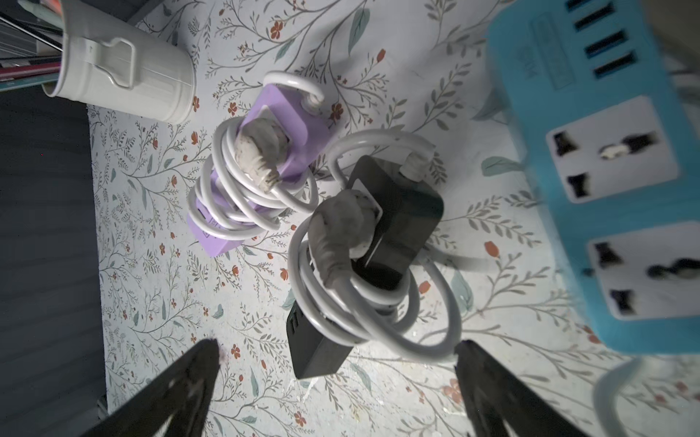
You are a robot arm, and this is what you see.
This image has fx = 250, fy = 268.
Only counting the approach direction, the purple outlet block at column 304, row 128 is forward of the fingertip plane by 10.7 centimetres.
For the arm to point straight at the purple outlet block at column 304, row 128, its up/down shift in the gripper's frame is 6.3 centimetres up.
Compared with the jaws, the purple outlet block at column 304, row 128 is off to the left.
